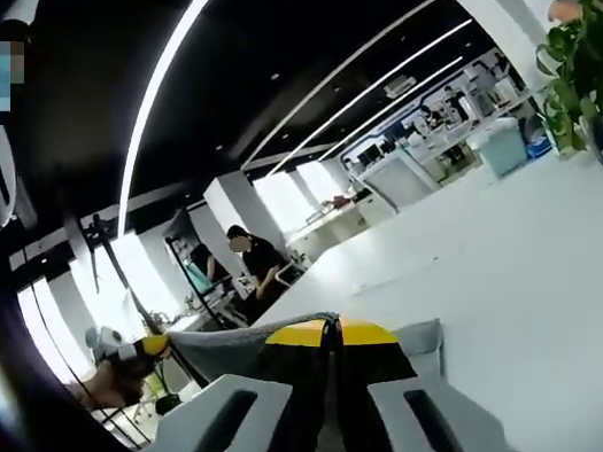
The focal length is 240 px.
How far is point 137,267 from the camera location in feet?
12.161

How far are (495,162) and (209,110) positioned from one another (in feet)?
10.426

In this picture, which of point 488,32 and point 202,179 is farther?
point 202,179

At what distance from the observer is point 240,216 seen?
14.525 ft

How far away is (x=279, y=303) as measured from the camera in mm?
907

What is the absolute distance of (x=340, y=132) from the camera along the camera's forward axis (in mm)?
5317

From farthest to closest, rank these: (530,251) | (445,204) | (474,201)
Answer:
(445,204) > (474,201) > (530,251)

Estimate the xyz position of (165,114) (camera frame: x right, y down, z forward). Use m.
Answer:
(-1.647, -1.278, 2.334)

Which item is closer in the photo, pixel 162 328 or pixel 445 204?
pixel 445 204

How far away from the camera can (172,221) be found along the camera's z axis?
6.398 ft

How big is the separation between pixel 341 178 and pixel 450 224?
5.081 meters

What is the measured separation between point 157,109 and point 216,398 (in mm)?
2985

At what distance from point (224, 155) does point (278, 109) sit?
1259mm

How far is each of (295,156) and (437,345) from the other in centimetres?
527.4

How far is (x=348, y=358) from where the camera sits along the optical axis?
0.233ft

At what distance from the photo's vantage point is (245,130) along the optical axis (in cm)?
371.1

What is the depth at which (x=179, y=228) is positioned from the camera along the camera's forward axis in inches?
76.49

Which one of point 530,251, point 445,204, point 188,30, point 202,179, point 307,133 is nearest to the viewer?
point 530,251

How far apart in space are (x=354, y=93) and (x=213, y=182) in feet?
11.290

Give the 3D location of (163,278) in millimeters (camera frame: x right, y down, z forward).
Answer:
(-2610, 1013, 3982)

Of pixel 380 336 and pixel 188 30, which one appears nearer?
pixel 380 336

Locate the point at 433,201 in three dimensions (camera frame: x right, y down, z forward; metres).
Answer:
(0.500, -0.089, 0.824)

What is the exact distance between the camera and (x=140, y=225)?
4094mm
